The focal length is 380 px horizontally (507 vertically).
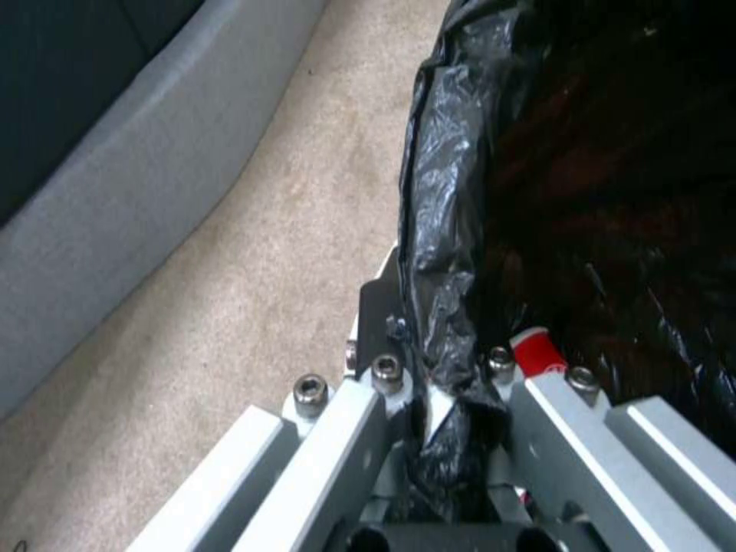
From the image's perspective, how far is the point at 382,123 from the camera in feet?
2.118

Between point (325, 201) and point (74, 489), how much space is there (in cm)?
42.3

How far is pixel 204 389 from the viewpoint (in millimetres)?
472

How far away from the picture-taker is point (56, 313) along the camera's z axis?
47.0 cm

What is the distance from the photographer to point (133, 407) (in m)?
0.473

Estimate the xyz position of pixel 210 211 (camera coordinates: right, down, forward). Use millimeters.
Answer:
(-253, -81, 600)

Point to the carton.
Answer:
(537, 348)

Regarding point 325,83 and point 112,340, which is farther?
point 325,83

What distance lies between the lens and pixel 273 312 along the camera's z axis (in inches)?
20.03

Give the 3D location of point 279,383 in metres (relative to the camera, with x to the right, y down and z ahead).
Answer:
(-0.109, 0.098, 0.464)

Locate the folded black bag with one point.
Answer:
[445, 229]

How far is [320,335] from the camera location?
487 mm

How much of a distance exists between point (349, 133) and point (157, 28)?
299 mm

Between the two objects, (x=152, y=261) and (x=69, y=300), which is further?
(x=152, y=261)

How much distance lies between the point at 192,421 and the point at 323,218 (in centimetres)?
27.4

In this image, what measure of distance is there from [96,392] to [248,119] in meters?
0.374

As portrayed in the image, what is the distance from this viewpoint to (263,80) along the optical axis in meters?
0.634

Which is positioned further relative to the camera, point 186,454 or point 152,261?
point 152,261

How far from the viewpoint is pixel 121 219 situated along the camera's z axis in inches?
18.97
